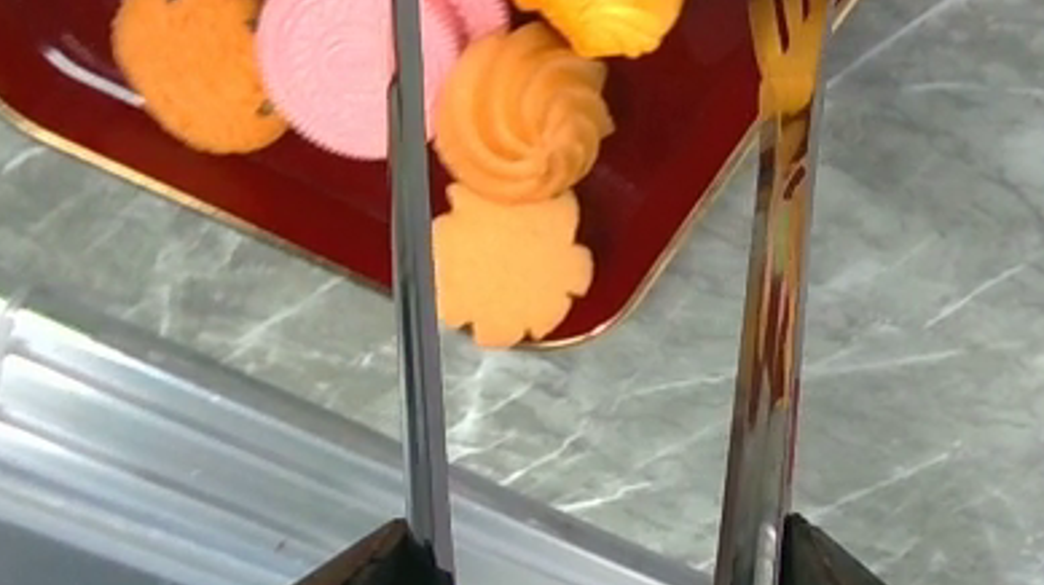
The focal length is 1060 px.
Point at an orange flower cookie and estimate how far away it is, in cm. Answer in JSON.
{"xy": [524, 119], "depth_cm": 22.9}
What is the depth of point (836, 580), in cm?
11.7
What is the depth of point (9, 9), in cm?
22.8
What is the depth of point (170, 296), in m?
0.290
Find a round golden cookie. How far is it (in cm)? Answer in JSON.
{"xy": [183, 20], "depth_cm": 22.9}
